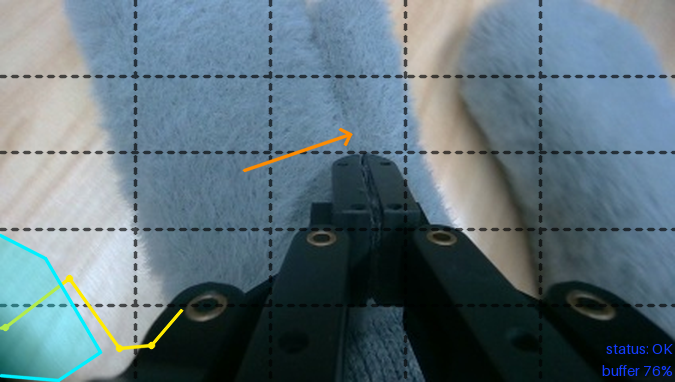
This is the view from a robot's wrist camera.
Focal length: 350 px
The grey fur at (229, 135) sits 11.1 cm from the camera.
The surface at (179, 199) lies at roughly 10.3 cm from the camera.
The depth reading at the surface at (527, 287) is 12.8 cm.
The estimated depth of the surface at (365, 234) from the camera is 8.3 cm.
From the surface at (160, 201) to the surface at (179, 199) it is 0.6 cm.
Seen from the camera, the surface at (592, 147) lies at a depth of 10.5 cm.
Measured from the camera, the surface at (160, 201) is 10.3 cm away.
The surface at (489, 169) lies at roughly 14.1 cm from the camera.
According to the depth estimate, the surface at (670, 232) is 9.3 cm from the camera.
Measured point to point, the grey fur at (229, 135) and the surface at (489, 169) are 10.2 cm apart.
